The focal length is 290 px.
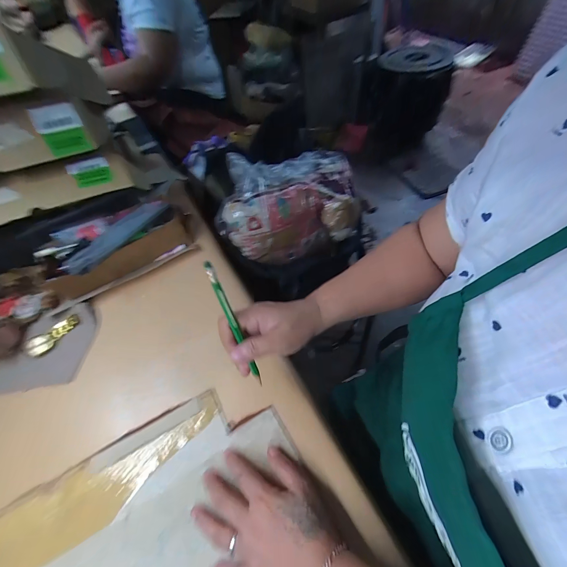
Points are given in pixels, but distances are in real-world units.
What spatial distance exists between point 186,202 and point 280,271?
0.767ft

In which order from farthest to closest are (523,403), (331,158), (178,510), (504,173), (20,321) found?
(331,158) → (20,321) → (178,510) → (504,173) → (523,403)

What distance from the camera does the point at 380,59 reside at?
1957mm

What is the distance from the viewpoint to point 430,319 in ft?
0.76

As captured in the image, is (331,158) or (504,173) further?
(331,158)

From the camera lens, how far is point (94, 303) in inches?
18.09

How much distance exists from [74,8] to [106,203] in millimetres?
1754

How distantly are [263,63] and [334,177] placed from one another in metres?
2.18

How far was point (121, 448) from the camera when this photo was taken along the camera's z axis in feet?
1.11

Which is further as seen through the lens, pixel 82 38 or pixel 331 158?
pixel 82 38

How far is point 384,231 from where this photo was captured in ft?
5.36

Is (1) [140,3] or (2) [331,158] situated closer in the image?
(2) [331,158]

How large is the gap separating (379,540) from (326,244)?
0.45 meters

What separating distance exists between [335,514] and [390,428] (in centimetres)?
11.6

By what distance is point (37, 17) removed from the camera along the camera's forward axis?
1.59 meters

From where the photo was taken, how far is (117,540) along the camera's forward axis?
29.3 centimetres

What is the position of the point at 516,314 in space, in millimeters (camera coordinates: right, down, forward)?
(144, 19, 179)

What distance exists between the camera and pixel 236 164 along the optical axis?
0.53 metres

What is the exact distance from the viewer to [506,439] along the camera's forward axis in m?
0.17

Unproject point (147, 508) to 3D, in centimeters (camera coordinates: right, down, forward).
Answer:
(-14.3, 23.7, 30.6)

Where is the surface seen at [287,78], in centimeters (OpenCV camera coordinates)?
(2.7, -140.0, 198.3)

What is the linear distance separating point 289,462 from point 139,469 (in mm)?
170

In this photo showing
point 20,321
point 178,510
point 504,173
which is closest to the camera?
point 504,173
